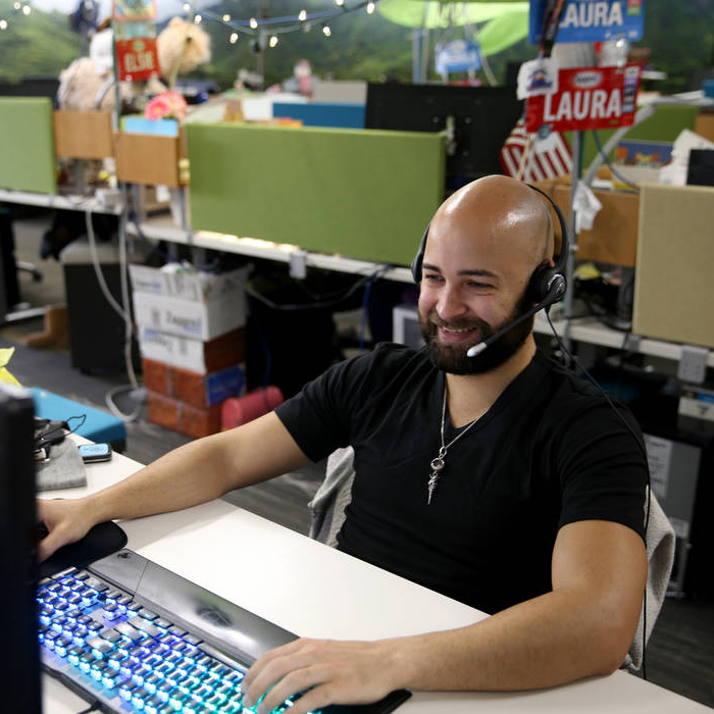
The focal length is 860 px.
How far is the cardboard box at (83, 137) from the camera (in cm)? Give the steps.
Edge pixels: (53, 134), (113, 134)
Real size ≈ 24.0 cm
Apparent size = 113 − 53 = 60 px
Distance = focal length × real size / apparent size = 860 × 24.0 / 60 = 344.0 cm
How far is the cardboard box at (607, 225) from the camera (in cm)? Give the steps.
Edge pixels: (547, 194), (638, 194)
Real size ≈ 23.2 cm
Apparent size = 638 − 547 = 91 px
Distance = focal length × real size / apparent size = 860 × 23.2 / 91 = 219.3 cm
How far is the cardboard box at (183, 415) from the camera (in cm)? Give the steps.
Edge pixels: (145, 409), (220, 425)
Real size ≈ 30.1 cm
Apparent size = √((220 − 145)² + (425 − 409)²) = 77 px
Distance = focal length × real size / apparent size = 860 × 30.1 / 77 = 336.2 cm
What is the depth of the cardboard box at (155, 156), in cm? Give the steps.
Edge pixels: (115, 163), (186, 163)
Real size ≈ 26.8 cm
Apparent size = 186 − 115 = 71 px
Distance = focal length × real size / apparent size = 860 × 26.8 / 71 = 324.6 cm
